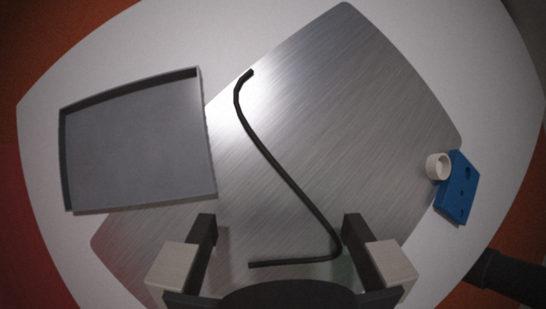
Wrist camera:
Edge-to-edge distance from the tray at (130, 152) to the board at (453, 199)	284mm
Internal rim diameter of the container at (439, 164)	30mm
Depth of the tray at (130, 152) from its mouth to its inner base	13mm
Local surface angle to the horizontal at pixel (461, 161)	0 degrees
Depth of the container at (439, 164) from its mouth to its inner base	15mm
